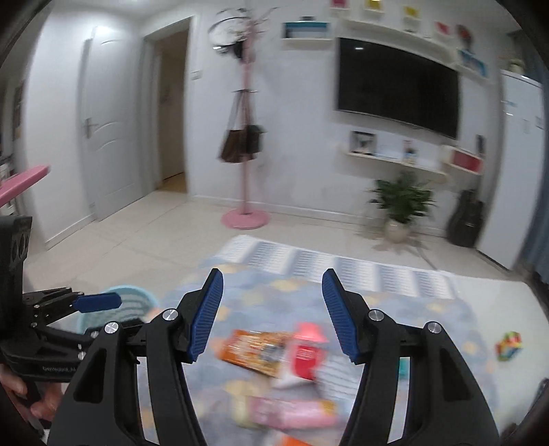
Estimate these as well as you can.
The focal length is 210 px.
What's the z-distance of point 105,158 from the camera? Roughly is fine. 153 centimeters.
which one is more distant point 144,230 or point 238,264 Point 144,230 is the farther one.
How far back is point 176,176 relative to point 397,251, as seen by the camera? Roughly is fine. Depth difference is 174 centimeters.
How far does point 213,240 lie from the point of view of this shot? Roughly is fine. About 141 centimeters from the camera.
